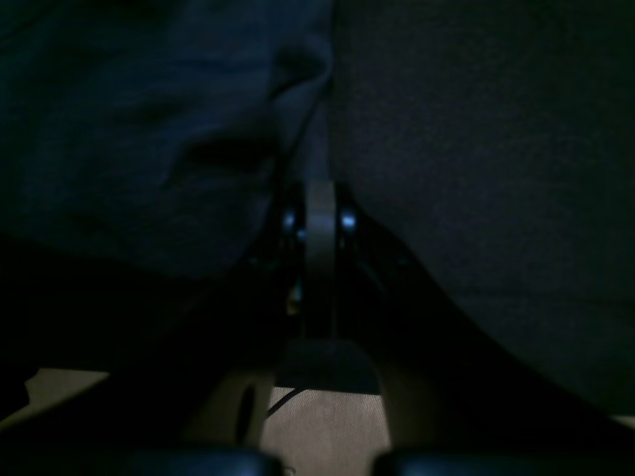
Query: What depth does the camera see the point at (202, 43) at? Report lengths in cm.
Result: About 14.3 centimetres.
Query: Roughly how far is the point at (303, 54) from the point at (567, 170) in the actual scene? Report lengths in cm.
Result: approx 11.5 centimetres
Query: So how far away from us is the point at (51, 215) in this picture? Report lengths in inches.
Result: Estimated at 6.4 inches.
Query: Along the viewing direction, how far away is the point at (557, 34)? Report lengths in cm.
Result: Roughly 13.4 centimetres.
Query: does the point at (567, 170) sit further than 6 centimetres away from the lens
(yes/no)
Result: Yes
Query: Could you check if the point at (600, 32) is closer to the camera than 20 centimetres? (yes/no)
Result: Yes
